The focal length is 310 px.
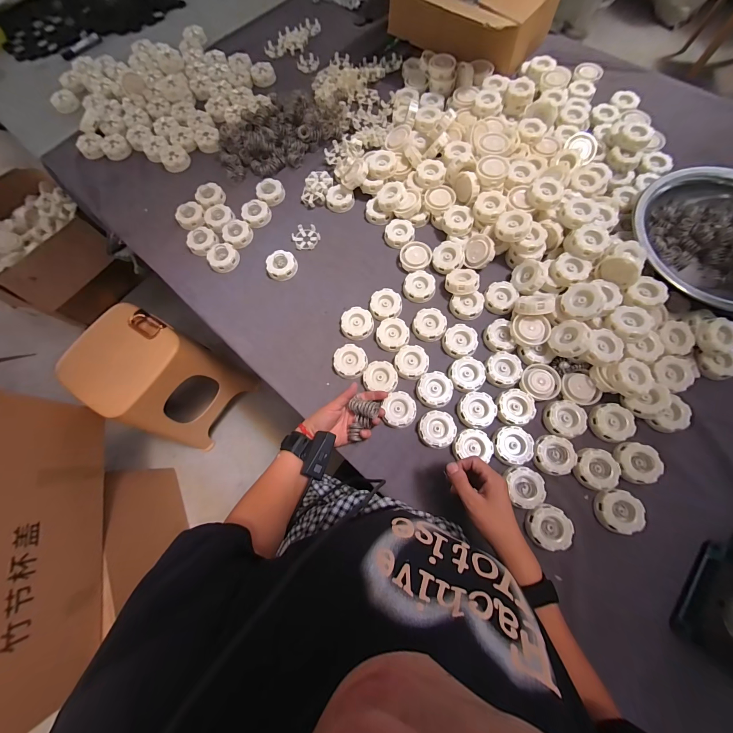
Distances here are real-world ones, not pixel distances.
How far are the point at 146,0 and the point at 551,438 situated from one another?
5.713 feet

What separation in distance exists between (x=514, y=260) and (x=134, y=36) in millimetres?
1327

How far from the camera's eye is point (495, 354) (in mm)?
563

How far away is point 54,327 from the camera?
138.1 cm

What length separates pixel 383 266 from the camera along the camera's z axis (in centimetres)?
64.9

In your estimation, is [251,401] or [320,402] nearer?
[320,402]

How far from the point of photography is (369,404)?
501 mm

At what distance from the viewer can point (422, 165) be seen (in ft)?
2.174

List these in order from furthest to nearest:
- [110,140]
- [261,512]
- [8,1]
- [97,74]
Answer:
1. [8,1]
2. [97,74]
3. [110,140]
4. [261,512]

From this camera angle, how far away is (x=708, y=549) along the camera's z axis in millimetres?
474

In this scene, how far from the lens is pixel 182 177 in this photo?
0.765m

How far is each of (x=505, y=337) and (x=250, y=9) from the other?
137.2cm

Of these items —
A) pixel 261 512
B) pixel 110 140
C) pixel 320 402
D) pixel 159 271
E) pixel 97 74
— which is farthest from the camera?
pixel 97 74

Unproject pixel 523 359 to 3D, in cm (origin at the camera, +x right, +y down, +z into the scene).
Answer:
(28.5, -1.3, 56.9)

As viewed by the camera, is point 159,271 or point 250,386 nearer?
point 159,271

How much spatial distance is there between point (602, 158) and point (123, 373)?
1.288 metres

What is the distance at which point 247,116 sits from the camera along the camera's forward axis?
0.763 metres

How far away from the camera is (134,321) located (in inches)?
35.77

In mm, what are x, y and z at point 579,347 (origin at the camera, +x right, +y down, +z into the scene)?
(349, -30, 511)

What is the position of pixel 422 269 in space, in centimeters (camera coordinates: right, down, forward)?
(11.4, -19.9, 64.2)

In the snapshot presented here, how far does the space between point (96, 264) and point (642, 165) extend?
1.685 meters

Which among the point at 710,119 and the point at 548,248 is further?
the point at 710,119

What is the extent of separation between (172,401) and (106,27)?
4.069 feet
